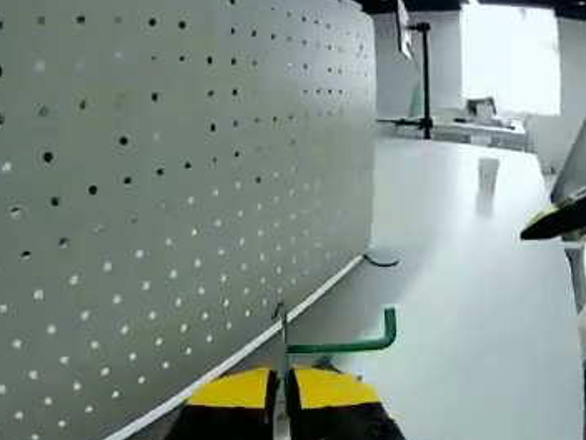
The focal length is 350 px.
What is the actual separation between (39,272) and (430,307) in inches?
16.62

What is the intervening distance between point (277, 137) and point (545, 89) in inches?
219.94

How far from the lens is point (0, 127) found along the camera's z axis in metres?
0.132

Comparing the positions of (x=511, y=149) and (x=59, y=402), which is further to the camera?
(x=511, y=149)

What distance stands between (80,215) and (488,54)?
18.856 ft

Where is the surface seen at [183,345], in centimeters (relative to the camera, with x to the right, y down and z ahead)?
(-9.2, 10.8, 27.7)

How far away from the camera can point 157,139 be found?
22.1cm

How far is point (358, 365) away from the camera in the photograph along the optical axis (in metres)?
0.333

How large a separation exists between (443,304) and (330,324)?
0.510 ft

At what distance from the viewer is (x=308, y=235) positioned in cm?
41.0

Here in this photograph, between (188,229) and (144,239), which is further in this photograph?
(188,229)

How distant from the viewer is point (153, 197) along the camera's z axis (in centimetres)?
22.9

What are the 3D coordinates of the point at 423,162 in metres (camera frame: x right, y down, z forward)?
(0.511, -0.219, 1.296)

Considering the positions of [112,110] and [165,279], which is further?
[165,279]

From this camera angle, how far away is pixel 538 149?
4.227 meters

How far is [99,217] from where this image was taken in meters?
0.196

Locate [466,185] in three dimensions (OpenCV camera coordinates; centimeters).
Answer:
(52.5, -9.8, 96.8)

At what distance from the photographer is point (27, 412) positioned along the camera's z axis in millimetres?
161

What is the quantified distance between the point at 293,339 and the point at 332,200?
17.5 cm

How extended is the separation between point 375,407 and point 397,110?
5135mm

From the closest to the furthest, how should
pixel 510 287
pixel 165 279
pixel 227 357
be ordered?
pixel 165 279 < pixel 227 357 < pixel 510 287

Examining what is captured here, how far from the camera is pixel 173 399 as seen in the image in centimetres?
27.6

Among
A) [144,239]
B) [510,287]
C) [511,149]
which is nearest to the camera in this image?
[144,239]
